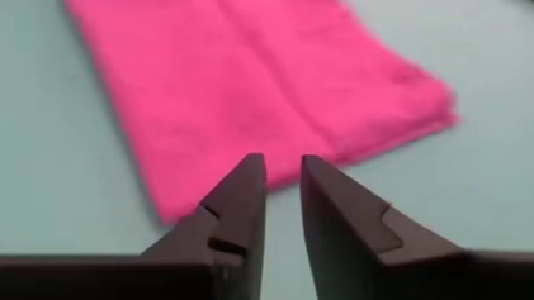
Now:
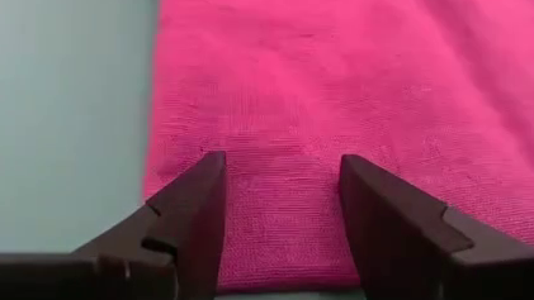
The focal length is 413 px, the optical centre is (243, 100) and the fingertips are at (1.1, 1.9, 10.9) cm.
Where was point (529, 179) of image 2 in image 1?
[312, 138]
